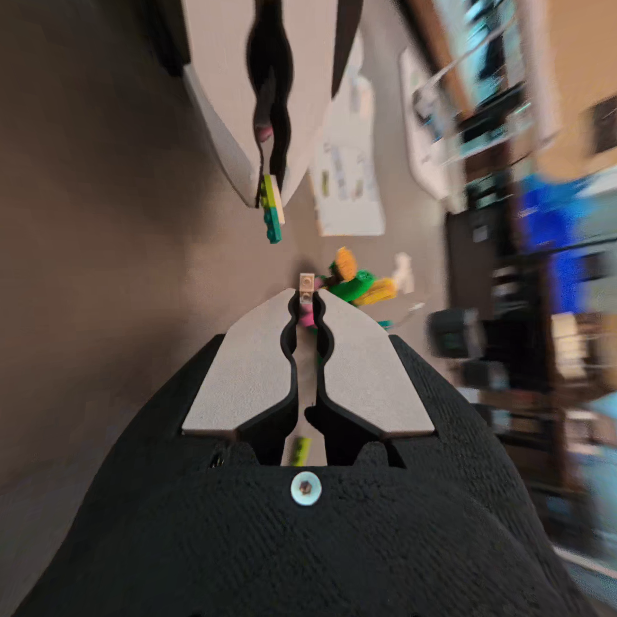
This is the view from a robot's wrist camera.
The distance from the camera to pixel (600, 78) exceeds that to pixel (343, 194) by 7.8 centimeters.
The distance from the camera to pixel (313, 424) exceeds that to pixel (42, 165) by 10.1 centimeters.
The distance from the camera to pixel (379, 191) exceeds that to the small tan two-stud plate at (306, 283) by 19.8 centimeters.
The distance from the camera to pixel (510, 408) exceeds that to pixel (384, 296) by 287.8 centimeters.
The segment joining pixel (384, 296) and the small tan two-stud plate at (306, 283) has a length of 9.0 centimeters.
The distance separating pixel (42, 165) and pixel (600, 78) is roughly 62.4 centimeters.
